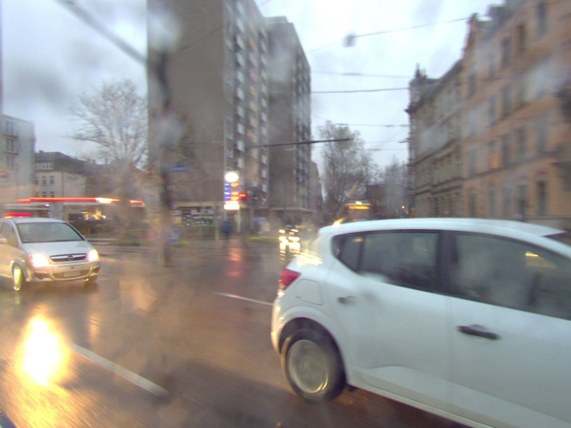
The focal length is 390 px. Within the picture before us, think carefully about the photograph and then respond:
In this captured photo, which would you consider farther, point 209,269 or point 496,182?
point 496,182

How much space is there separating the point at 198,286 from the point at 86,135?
40.0ft

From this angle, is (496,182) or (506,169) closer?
(506,169)

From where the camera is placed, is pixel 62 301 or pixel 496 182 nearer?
pixel 62 301

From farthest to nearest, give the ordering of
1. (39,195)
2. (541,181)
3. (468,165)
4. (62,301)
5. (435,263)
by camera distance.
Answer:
(468,165), (541,181), (39,195), (62,301), (435,263)

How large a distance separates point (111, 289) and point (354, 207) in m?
24.8

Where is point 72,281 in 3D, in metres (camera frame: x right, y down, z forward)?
(-5.11, 1.58, 9.50)

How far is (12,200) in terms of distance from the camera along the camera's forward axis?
61.6ft

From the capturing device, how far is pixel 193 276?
476 inches

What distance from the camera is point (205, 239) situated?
12327 millimetres

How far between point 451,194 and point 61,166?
1331 inches

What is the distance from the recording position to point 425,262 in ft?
9.79

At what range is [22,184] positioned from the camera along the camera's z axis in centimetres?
1891

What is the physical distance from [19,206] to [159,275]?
37.7 ft

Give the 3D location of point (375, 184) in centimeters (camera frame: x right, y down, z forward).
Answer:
(1082, -342, 4608)

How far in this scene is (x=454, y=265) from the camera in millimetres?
2923

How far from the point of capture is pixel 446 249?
2.56 m

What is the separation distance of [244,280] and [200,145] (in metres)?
52.3

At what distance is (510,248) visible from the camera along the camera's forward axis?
7.59 ft

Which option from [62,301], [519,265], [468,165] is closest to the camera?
[519,265]

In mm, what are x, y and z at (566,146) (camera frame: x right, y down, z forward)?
(14866, -3478, 20040)

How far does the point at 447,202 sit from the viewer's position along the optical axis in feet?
132

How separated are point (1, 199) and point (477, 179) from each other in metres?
32.0
